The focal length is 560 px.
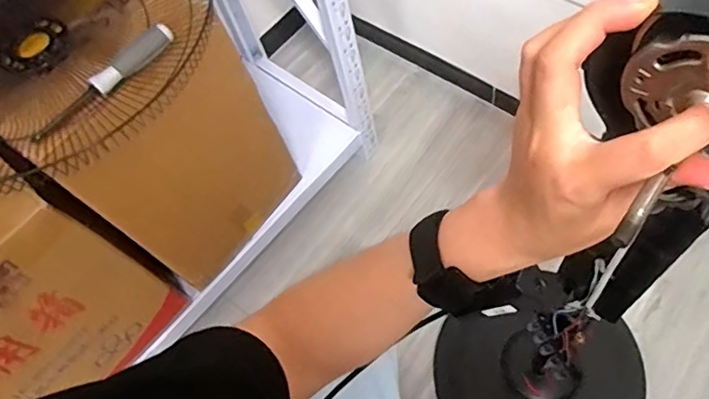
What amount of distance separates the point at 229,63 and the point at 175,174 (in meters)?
0.22

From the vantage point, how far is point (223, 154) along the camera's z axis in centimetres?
100.6

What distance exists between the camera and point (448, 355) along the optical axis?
1.16 m

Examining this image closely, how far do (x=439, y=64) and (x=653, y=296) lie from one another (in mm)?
765

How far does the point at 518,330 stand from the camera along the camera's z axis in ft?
3.69

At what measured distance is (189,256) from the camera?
1107 mm

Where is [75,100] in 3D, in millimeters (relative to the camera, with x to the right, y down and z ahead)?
(-343, -124, 734)

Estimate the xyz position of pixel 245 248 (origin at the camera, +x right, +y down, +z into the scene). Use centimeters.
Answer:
(-22.4, 10.2, 120.4)

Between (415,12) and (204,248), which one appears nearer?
(204,248)

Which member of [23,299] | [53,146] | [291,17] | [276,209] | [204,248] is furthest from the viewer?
[291,17]

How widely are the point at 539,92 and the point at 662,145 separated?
2.35 inches

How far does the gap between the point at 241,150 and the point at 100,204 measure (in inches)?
9.80

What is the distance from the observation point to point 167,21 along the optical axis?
2.657 feet

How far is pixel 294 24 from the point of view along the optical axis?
1654mm

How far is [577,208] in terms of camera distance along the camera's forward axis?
0.858ft

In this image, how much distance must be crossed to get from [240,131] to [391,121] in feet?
1.87

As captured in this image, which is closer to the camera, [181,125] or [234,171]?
[181,125]

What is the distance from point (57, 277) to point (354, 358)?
615 mm

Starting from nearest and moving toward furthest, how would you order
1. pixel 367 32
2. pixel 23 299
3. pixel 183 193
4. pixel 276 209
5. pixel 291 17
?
pixel 23 299 < pixel 183 193 < pixel 276 209 < pixel 367 32 < pixel 291 17

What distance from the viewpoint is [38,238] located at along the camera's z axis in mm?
807

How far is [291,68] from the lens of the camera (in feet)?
5.45

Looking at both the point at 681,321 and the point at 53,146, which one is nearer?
the point at 53,146

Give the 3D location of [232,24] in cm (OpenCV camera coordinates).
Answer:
(-28.6, -41.6, 135.2)
